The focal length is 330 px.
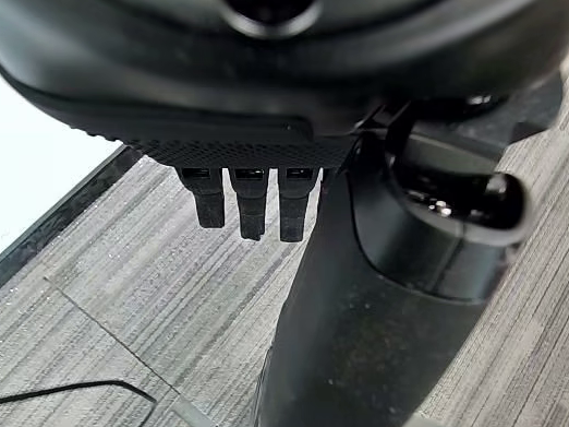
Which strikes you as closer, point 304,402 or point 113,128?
point 113,128

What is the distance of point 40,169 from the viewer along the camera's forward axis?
51.3 centimetres

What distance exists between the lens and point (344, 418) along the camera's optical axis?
3.22 inches

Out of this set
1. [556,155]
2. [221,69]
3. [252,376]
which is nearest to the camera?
[221,69]

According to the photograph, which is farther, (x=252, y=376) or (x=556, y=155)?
(x=556, y=155)

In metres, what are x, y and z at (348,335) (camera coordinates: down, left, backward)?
(0.026, -0.014, -0.070)

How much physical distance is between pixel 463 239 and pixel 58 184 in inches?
25.03

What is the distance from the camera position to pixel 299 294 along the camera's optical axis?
0.275 feet

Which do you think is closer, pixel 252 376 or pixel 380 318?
pixel 380 318

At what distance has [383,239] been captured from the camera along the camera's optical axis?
0.061 metres

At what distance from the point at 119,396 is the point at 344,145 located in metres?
0.578

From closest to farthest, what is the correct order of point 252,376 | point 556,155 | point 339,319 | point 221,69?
point 221,69 < point 339,319 < point 252,376 < point 556,155

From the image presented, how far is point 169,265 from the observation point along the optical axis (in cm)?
55.5

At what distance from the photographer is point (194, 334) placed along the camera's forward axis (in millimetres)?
528

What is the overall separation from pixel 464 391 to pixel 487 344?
0.092 metres

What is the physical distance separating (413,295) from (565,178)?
86.2 centimetres

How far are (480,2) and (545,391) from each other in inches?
29.91

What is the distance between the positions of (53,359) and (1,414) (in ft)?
0.333

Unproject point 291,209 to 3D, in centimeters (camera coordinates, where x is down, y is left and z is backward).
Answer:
(-0.2, -0.3, -15.6)

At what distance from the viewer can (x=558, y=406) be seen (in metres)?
0.568

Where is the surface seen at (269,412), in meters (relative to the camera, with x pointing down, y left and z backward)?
(0.060, 0.004, -0.098)

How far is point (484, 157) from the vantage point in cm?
5.7

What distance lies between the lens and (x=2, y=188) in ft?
1.591
